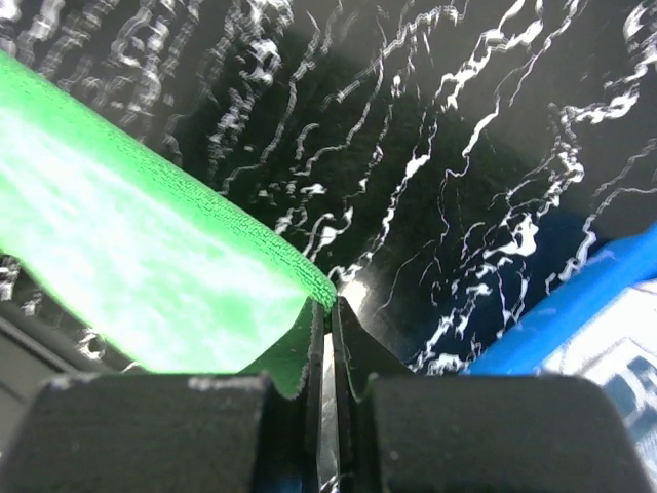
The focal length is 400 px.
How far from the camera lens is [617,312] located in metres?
0.36

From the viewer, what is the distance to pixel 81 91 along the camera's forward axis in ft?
1.42

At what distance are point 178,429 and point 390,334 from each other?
0.39 metres

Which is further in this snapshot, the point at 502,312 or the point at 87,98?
the point at 87,98

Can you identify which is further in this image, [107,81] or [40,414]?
[107,81]

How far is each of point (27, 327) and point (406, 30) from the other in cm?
52.4

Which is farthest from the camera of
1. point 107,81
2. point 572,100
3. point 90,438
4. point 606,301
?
point 107,81

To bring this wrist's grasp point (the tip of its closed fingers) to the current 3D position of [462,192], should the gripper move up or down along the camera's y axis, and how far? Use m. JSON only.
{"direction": "up", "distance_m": 0.076}

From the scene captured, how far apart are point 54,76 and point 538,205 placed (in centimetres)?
52.5

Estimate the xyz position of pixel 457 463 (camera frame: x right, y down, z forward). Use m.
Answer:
(0.009, 0.016, 0.030)

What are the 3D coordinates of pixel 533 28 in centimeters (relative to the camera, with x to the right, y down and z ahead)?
(18.8, -20.9, 37.3)

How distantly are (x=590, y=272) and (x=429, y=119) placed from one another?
0.647 feet

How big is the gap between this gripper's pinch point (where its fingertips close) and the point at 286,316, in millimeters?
29

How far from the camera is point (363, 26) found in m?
0.39

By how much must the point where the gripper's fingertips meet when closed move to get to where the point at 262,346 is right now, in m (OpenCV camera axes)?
(-0.030, 0.024, 0.033)

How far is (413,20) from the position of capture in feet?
1.27

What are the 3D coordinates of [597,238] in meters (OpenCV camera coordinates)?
(0.250, -0.011, 0.375)

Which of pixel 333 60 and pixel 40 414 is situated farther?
pixel 333 60

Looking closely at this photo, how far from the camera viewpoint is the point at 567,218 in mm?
377

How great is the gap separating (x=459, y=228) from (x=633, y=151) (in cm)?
17.2

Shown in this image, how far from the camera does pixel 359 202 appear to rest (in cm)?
40.1

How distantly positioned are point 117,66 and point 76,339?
0.30 metres

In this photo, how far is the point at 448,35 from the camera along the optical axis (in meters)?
0.38

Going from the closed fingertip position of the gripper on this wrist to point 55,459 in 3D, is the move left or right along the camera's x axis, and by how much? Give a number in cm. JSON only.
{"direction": "left", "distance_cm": 1.9}

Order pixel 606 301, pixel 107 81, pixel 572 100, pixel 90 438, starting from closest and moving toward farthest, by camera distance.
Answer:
pixel 90 438 → pixel 606 301 → pixel 572 100 → pixel 107 81

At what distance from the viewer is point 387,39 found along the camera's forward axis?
0.39 metres

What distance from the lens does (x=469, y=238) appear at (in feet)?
1.28
